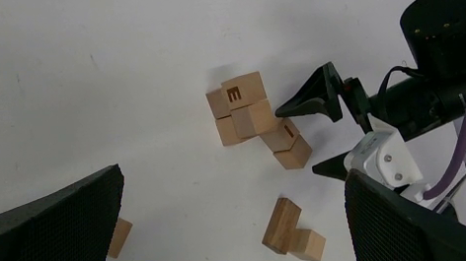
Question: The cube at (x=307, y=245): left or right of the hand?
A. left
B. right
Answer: B.

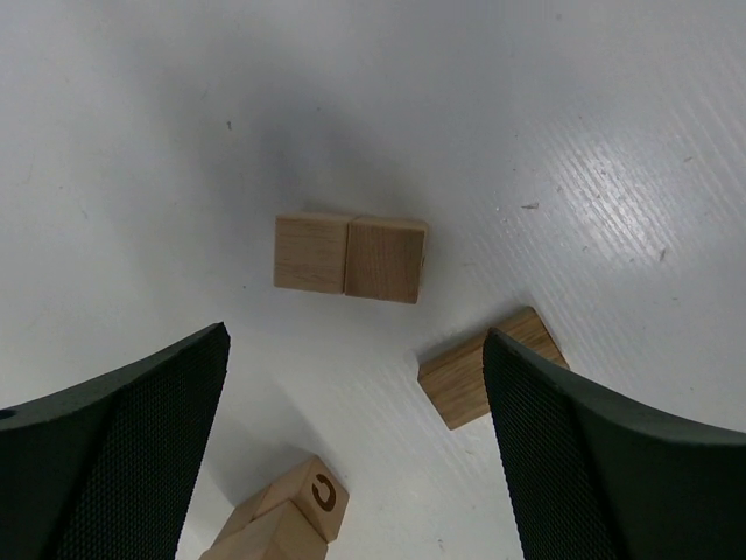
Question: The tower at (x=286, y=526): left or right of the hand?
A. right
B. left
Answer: B.

